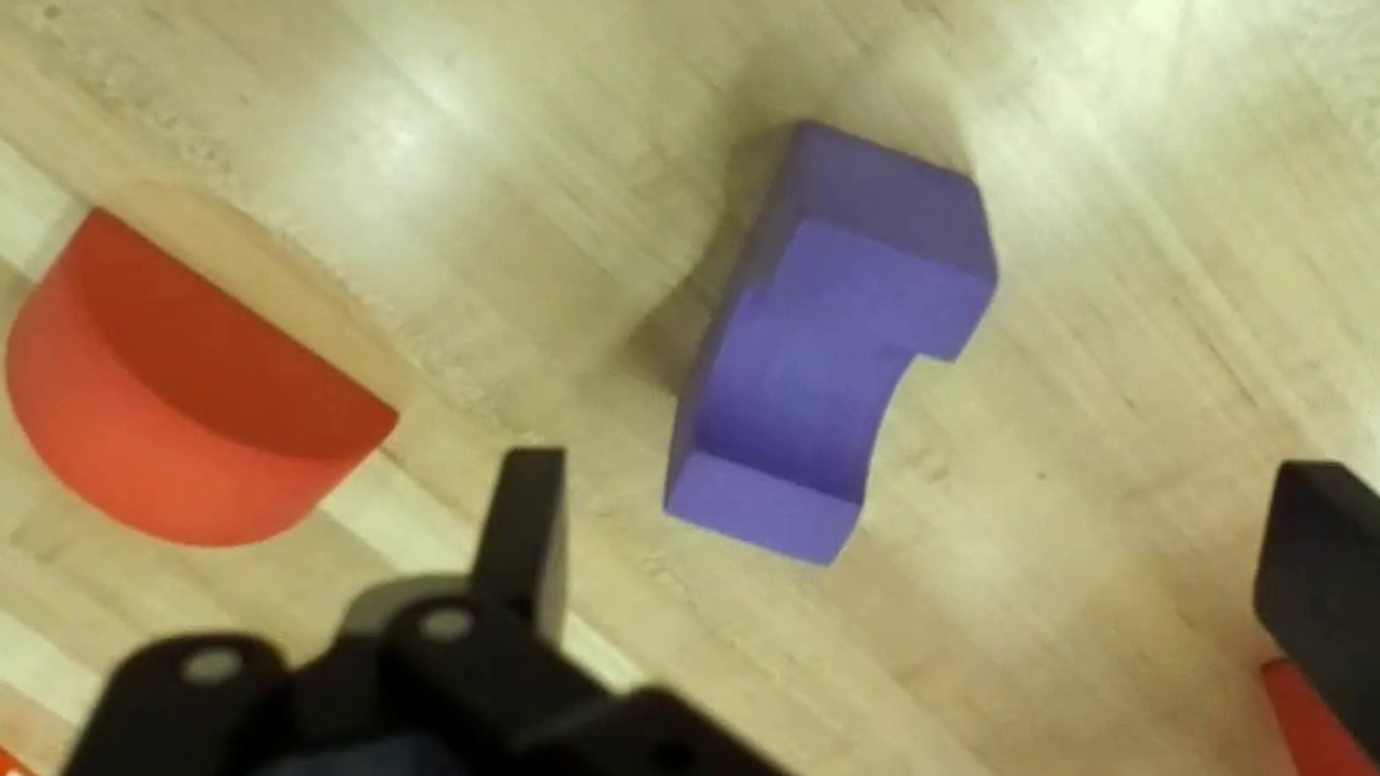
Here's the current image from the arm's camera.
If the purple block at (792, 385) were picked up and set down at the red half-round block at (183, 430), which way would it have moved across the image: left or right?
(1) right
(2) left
2

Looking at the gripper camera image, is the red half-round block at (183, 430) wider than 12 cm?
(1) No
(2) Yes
1

